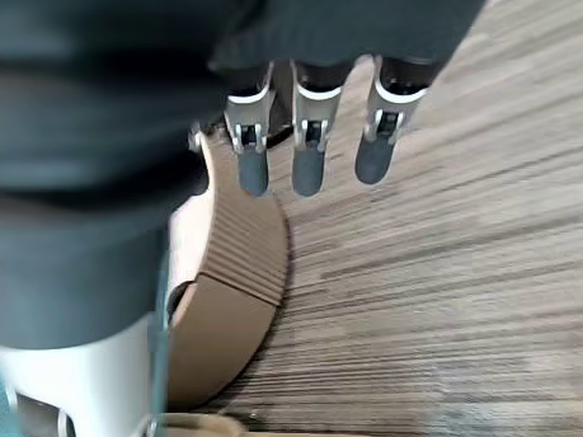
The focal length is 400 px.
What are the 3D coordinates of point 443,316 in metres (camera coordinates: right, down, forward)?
(0.245, 0.163, 0.687)

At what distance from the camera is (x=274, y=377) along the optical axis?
2.524 ft

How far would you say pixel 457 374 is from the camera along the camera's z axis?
25.21 inches

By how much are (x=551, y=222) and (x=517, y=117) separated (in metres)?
0.204

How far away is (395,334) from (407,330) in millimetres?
20

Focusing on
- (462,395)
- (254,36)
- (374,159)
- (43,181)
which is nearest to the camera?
(43,181)

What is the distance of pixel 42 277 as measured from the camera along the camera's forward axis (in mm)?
47

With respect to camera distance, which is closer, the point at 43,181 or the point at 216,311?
the point at 43,181

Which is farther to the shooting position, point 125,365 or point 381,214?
point 381,214

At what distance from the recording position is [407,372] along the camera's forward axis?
0.672m

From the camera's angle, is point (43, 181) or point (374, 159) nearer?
point (43, 181)

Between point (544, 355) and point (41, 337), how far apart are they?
70.0 centimetres

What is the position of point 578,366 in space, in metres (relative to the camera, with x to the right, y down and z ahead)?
(0.382, 0.202, 0.586)

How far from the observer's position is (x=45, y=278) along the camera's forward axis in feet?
0.154

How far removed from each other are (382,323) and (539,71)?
509 mm

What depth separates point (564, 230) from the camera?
670 mm

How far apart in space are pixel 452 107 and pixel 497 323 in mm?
416

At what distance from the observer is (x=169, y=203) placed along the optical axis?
0.060 m

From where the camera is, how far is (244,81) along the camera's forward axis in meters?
0.128

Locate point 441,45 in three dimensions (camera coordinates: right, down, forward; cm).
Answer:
(3.0, -3.5, 9.3)

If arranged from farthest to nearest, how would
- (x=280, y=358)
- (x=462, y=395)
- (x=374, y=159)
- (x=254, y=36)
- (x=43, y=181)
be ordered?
(x=280, y=358)
(x=462, y=395)
(x=374, y=159)
(x=254, y=36)
(x=43, y=181)

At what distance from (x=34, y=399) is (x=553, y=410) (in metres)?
0.689

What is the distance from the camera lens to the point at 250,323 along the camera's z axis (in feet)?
2.445
